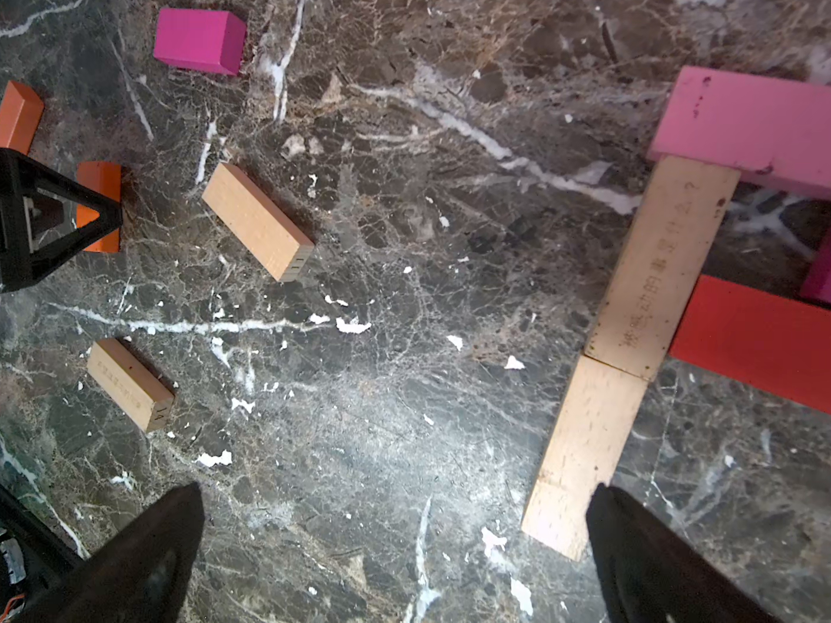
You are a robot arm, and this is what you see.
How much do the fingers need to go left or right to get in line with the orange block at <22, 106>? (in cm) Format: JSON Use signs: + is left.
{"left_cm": 30.3}
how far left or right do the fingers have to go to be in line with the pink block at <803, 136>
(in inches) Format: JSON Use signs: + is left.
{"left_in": -5.2}
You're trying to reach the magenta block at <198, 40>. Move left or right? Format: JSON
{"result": "left"}
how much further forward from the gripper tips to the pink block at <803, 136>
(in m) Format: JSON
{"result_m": 0.072}
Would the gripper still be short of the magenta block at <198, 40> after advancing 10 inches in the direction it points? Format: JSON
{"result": false}
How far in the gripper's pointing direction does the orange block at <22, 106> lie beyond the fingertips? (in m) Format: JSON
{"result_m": 0.282}
